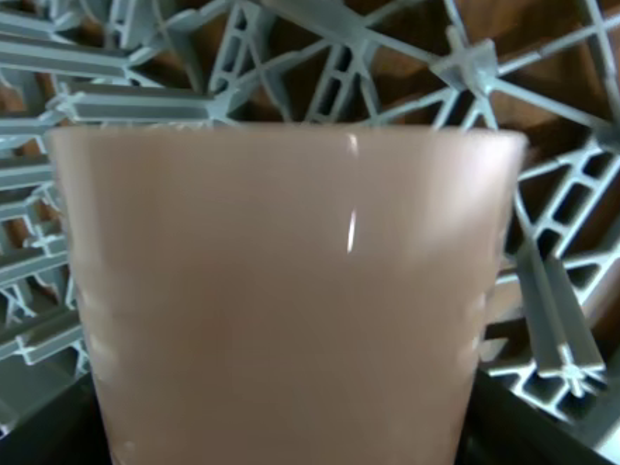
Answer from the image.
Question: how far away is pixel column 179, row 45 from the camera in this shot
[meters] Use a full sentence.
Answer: The depth of pixel column 179, row 45 is 0.203 m.

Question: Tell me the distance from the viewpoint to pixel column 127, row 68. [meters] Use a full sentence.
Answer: The distance between the lens and pixel column 127, row 68 is 0.215 m.

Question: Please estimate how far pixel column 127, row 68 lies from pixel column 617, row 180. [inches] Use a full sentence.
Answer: Between pixel column 127, row 68 and pixel column 617, row 180, the distance is 8.2 in.

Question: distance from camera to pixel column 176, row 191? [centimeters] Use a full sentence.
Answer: Measured from the camera, pixel column 176, row 191 is 5.9 cm away.

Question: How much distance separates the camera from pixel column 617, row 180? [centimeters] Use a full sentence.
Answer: The distance between the lens and pixel column 617, row 180 is 15.8 cm.

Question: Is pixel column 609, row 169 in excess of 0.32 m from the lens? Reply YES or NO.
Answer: NO

